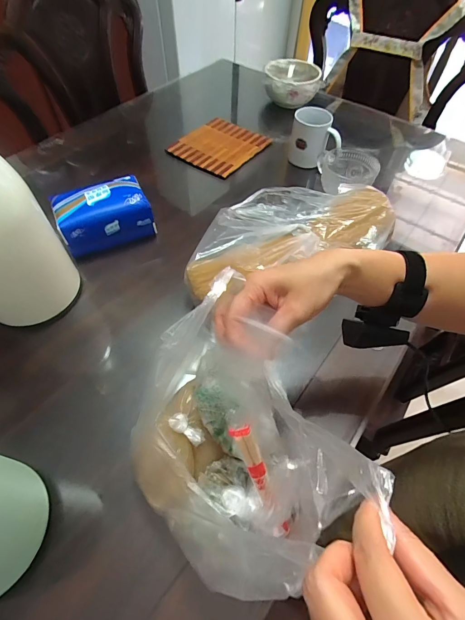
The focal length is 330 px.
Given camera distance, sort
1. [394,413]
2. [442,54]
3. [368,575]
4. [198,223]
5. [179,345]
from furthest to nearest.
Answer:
[198,223]
[442,54]
[394,413]
[179,345]
[368,575]

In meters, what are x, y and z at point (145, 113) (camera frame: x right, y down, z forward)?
(-0.327, -0.737, 1.221)

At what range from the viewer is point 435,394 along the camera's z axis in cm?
74.6

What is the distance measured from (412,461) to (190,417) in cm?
42.6

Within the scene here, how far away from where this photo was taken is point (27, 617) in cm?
33.0

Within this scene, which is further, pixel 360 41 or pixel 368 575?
pixel 360 41

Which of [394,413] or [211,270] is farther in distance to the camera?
[394,413]

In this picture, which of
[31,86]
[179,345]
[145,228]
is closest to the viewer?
[179,345]

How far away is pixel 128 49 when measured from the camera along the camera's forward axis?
3.563 feet

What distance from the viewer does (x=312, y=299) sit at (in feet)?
0.95

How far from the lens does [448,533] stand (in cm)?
44.3

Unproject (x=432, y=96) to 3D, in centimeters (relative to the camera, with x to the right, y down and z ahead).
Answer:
(105.2, -112.6, 171.7)

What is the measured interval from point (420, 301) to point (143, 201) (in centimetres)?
46.7

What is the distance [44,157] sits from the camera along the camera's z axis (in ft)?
3.36

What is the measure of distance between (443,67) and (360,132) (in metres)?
0.79

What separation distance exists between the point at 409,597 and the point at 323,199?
53.9 cm

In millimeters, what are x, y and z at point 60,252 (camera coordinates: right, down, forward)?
(-266, -89, 504)

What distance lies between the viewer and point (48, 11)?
0.86 m

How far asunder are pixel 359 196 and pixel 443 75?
1622mm

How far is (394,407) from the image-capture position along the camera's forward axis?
892mm

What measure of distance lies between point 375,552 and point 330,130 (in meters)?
0.76

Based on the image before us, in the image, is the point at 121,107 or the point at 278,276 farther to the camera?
the point at 121,107

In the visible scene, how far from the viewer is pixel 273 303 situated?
0.989 feet
